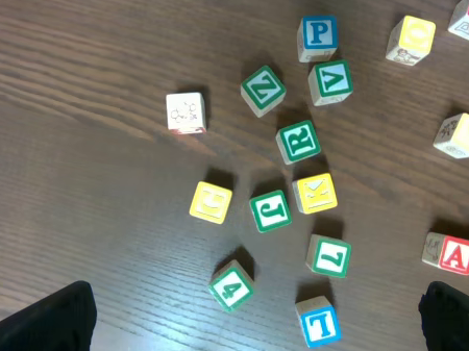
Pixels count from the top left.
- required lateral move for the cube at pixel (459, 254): Right
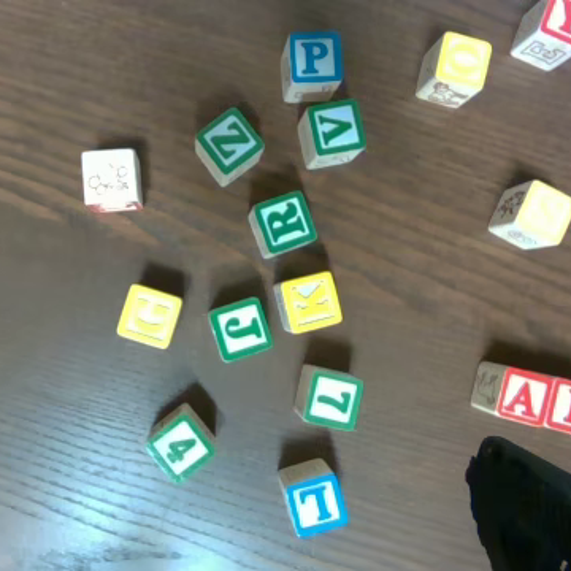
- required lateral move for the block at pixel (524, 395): Right
